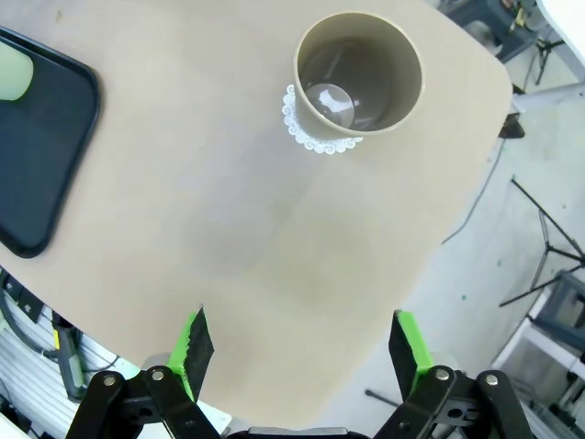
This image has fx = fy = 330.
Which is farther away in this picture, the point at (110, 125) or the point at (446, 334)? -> point at (446, 334)
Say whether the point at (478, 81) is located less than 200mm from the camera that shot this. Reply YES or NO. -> NO.
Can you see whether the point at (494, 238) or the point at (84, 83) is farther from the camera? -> point at (494, 238)
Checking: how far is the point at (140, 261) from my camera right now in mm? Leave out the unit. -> 364
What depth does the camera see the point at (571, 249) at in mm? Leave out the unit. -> 1373
